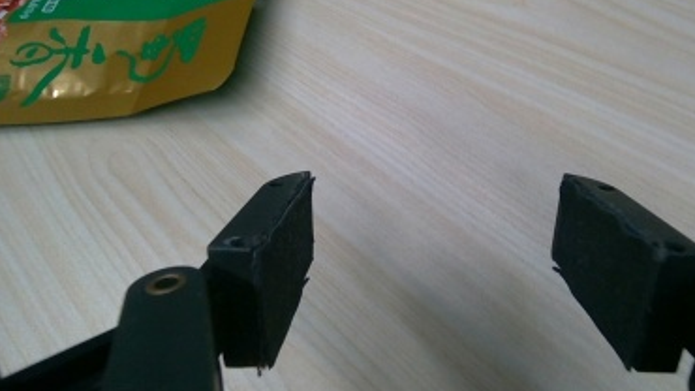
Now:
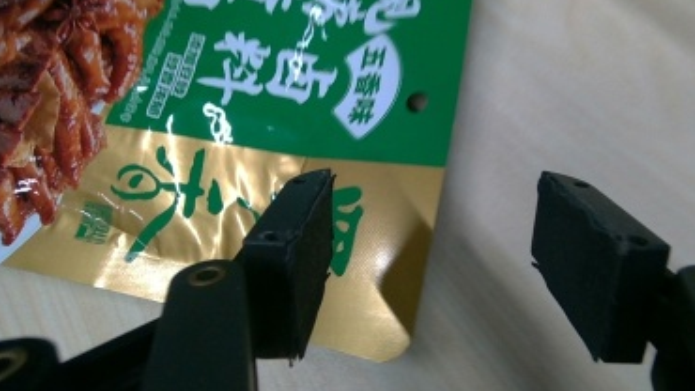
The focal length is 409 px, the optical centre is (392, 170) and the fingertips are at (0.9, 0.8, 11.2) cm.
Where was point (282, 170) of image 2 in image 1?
[152, 29]
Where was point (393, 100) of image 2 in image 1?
out of view
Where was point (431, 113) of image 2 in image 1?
out of view
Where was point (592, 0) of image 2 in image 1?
out of view
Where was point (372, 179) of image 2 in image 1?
[213, 11]
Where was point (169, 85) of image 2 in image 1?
out of view
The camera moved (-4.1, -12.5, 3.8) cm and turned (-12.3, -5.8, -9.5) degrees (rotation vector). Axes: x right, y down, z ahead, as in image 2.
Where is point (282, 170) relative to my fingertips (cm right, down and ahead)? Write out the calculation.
In image 1: (152, 29)
Lens distortion: small
Corrected for the turn = (152, 29) rotated by (12.3, 5.8, 9.5) degrees = (216, -106)
Shift in y = -106 − 170 = -276 px
Pixels from centre = -106 − 170 = -276 px
Depth = (focal length × move down − pixels from centre × move ahead) ÷ shift = (409 × (-12.5) − (-276) × 3.8) ÷ (-276) = (-5112.5 − (-1048.8)) ÷ (-276) = -4063.7 ÷ (-276) = 14.7 cm
Right of the camera = (x − centre x) × depth ÷ focal length = (282 − 392) × 14.7 ÷ 409 = -4.0 cm
Down from the camera = (y − centre y) × depth ÷ focal length = (170 − 170) × 14.7 ÷ 409 = 0.0 cm
Offset = (right, down, depth) − fingertips = (-4.0, 0.0, 14.7) − (0.9, 0.8, 11.2) = (-4.9, -0.8, 3.5) cm
Is that point where the fingertips would close? no
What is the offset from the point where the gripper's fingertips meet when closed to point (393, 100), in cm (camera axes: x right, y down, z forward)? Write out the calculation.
In image 1: out of view, so can't triangulate
Estimated depth ≈ 14.0 cm
Right of the camera = (x − centre x) × depth ÷ focal length = (393 − 392) × 14.0 ÷ 409 = 0.0 cm
Down from the camera = (y − centre y) × depth ÷ focal length = (100 − 170) × 14.0 ÷ 409 = -2.4 cm
Offset = (right, down, depth) − fingertips = (0.0, -2.4, 14.0) − (0.9, 0.8, 11.2) = (-0.9, -3.2, 2.8) cm
Is that point where the fingertips would close? no
